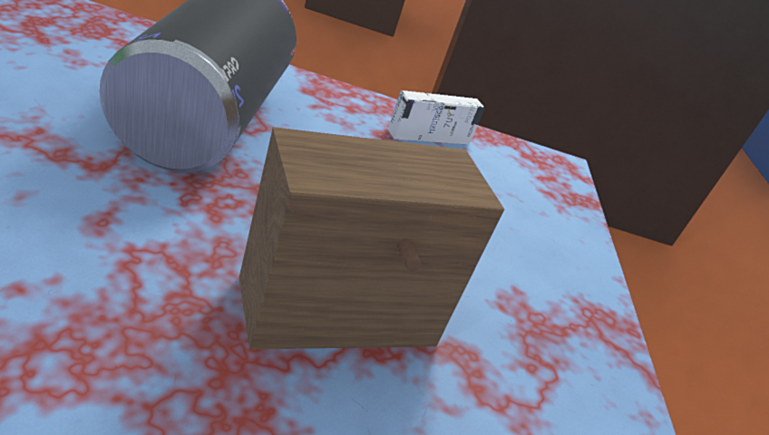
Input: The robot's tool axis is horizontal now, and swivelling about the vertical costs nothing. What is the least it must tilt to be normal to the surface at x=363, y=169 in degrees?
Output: Around 90°.
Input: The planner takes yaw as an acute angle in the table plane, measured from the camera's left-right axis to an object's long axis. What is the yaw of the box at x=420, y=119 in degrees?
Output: Around 21°.
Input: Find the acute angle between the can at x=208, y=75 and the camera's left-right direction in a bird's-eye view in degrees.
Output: Around 83°.
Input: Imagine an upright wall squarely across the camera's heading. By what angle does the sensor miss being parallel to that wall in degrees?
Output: Around 34°.
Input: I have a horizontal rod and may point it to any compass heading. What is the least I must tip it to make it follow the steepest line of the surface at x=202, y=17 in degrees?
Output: Around 4°.
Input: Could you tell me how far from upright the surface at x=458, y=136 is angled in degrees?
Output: Around 0°.
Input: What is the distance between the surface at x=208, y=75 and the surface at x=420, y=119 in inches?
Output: Around 6.3 inches.
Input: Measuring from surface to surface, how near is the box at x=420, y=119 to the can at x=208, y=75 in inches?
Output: Around 2.7 inches.
